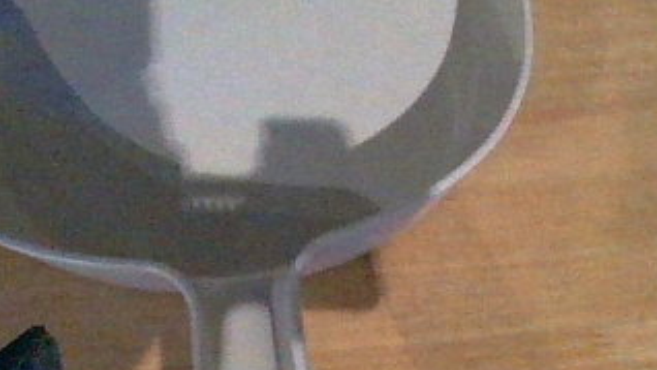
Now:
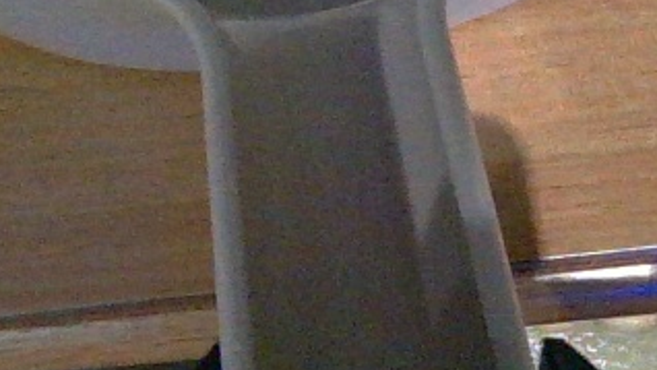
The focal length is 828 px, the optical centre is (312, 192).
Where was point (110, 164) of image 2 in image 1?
[119, 344]
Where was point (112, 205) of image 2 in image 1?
[120, 369]
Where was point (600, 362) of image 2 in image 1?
out of view
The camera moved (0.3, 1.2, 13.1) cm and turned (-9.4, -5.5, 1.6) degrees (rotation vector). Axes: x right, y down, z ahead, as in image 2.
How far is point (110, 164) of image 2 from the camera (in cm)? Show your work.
Same point in image 1: (119, 344)
Lens distortion: small
Corrected for the turn = (119, 344) rotated by (9.4, 5.5, -1.6) degrees = (206, 209)
Disparity in x = 206 − 110 = 96 px
Pixels from centre = 206 − 312 = -106 px
Depth = (focal length × move right − pixels from centre × move ahead) ÷ disparity = (828 × 0.3 − (-106) × 13.1) ÷ 96 = (248.4 − (-1388.6)) ÷ 96 = 1637 ÷ 96 = 17.1 cm
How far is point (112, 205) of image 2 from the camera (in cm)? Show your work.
Same point in image 1: (120, 369)
Lens distortion: small
Corrected for the turn = (120, 369) rotated by (9.4, 5.5, -1.6) degrees = (208, 233)
Disparity in x = 208 − 112 = 96 px
Pixels from centre = 208 − 312 = -104 px
Depth = (focal length × move right − pixels from centre × move ahead) ÷ disparity = (828 × 0.3 − (-104) × 13.1) ÷ 96 = (248.4 − (-1362.4)) ÷ 96 = 1610.8 ÷ 96 = 16.8 cm
